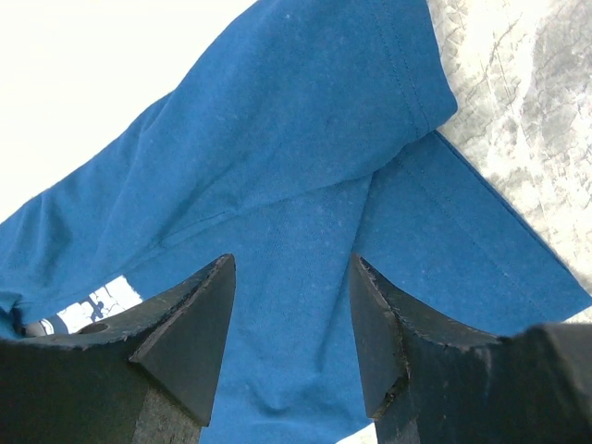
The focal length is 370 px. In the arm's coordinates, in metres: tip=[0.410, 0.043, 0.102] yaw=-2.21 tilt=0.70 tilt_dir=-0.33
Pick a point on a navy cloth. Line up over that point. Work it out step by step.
Navy cloth: at (292, 156)
Going straight down, the gripper lands at: (329, 221)
Error right in the image: about -0.021 m
Error up in the image: about 0.040 m
Image right, in the arm's axes = (cos(yaw), sin(yaw)) = (cos(-2.21), sin(-2.21)) = (-0.597, -0.803)
Image up, in the arm's axes = (-sin(yaw), cos(yaw)) = (0.803, -0.597)
Move = error right * image right + error up * image up = -0.021 * (-0.597, -0.803) + 0.040 * (0.803, -0.597) = (0.045, -0.007) m
Target = tip + move = (0.410, 0.043) + (0.045, -0.007) = (0.455, 0.036) m
Distance to move = sqrt(0.045^2 + (-0.007)^2) = 0.046 m
Lined up already (within 0.02 m)? 0.046 >= 0.02, so no
